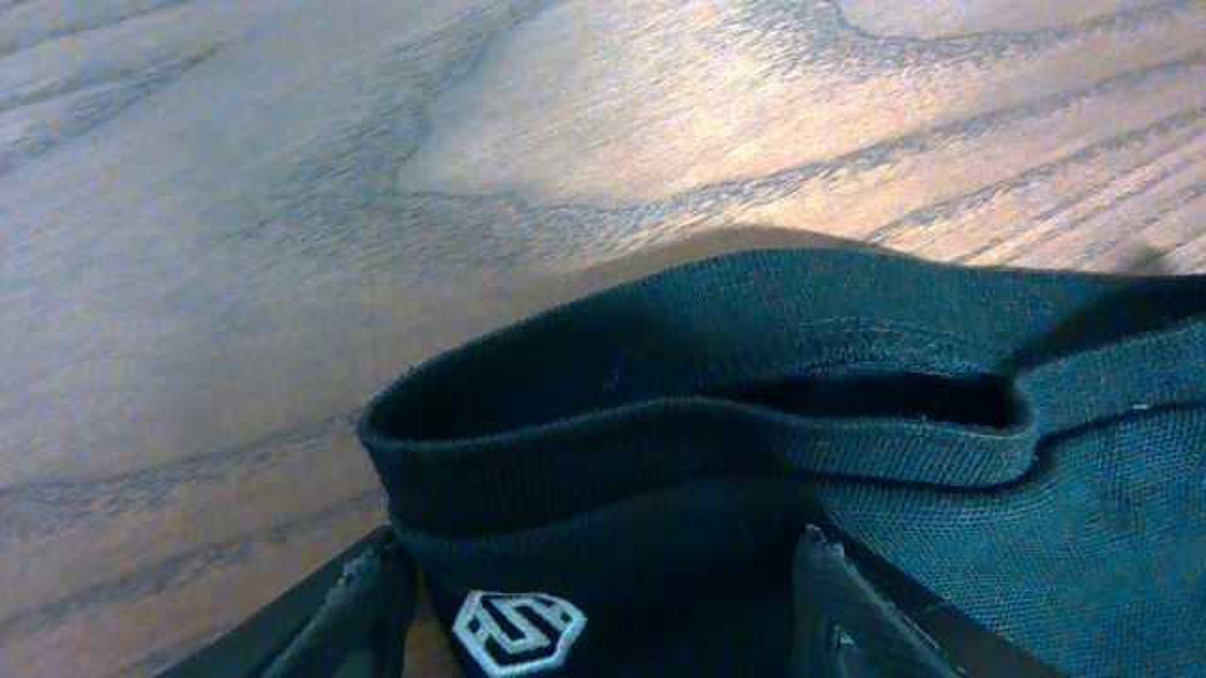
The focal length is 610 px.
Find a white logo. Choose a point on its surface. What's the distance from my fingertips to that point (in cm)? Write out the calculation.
Where the fingertips would meet: pixel (602, 556), depth: about 9.5 cm
White logo: pixel (517, 629), depth: about 9.0 cm
Ahead = object depth - fingertip depth = 9.0 - 9.5 = -0.5 cm
Right of the fingertips: about -1.2 cm
Down from the fingertips: about 0.9 cm
Straight-line distance = sqrt(ahead^2 + right^2 + down^2) = sqrt((-0.5)^2 + (-1.2)^2 + 0.9^2) = 1.6 cm
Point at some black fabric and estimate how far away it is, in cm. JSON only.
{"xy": [948, 407], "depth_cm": 10.9}
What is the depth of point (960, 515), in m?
0.10
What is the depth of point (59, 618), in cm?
9.5
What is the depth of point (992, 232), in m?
0.12
